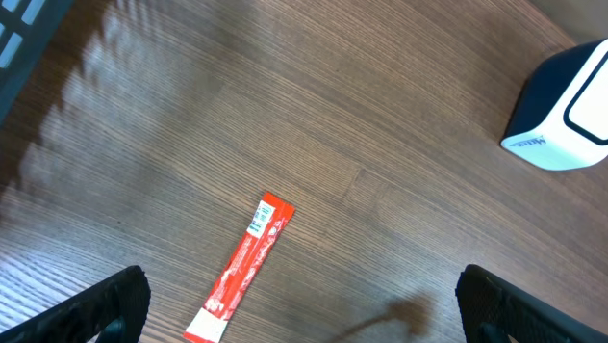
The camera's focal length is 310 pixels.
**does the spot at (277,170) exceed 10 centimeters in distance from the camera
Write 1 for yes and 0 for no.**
1

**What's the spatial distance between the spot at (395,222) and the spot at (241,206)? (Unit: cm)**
around 16.7 centimeters

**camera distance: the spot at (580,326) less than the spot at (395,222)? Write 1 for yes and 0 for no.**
1

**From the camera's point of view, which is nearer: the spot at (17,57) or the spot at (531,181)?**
the spot at (17,57)

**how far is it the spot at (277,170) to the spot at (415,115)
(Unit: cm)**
around 16.6 centimeters

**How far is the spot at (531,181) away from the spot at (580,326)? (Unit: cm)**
around 39.5 centimeters

